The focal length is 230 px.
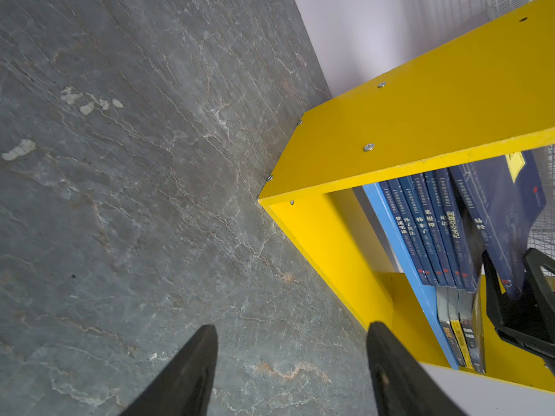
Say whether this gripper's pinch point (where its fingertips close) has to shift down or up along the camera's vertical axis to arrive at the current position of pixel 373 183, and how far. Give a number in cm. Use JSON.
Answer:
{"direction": "up", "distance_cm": 7.0}

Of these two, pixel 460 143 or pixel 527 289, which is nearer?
pixel 460 143

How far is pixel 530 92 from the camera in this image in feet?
0.500

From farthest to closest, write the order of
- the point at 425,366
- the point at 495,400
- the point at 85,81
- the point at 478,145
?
the point at 425,366
the point at 495,400
the point at 85,81
the point at 478,145

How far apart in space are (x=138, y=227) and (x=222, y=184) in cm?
9.2

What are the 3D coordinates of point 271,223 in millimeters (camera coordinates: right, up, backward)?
(-7, -19, -310)

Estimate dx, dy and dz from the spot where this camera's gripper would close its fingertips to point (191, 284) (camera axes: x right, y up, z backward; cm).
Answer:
(-8.3, -1.6, -12.7)

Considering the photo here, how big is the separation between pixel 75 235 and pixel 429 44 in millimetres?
570

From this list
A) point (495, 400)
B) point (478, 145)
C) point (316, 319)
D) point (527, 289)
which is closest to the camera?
point (478, 145)

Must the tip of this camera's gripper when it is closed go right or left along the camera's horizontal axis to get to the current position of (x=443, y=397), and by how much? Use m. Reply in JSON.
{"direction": "right", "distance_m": 0.039}

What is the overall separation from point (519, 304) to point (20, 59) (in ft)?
1.599

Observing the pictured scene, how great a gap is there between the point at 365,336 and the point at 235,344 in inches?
13.45

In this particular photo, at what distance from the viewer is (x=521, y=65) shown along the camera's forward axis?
173 mm

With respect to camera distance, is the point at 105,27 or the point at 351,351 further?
the point at 351,351

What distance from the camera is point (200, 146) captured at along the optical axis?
0.246m

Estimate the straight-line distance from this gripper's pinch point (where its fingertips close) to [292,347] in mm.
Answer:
250

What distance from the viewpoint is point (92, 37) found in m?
0.187

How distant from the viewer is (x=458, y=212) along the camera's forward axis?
20.5cm

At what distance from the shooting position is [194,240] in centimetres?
22.9

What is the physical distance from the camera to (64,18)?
0.176m

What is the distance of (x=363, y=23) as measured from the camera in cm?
43.6

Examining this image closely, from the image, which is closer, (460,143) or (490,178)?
(460,143)

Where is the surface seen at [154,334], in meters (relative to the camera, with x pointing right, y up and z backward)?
(-0.099, -0.095, -0.194)

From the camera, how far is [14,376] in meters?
0.140

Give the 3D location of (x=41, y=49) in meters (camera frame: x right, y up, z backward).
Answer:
(-0.160, 0.100, -0.165)

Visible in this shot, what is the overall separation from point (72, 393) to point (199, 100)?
0.243 meters

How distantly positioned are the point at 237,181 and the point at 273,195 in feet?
0.150
